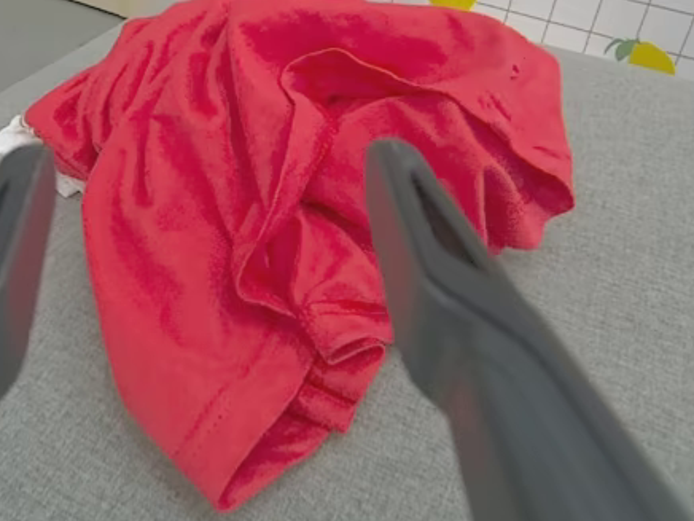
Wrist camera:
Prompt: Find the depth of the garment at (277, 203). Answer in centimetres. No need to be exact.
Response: 25 cm

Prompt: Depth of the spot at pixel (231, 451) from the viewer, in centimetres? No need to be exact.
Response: 23 cm

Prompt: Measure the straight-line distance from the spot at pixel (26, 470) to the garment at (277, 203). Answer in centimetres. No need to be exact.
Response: 11 cm

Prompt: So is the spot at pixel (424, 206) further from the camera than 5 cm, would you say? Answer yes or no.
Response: yes

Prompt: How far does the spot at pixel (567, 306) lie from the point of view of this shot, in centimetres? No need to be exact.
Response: 32 cm

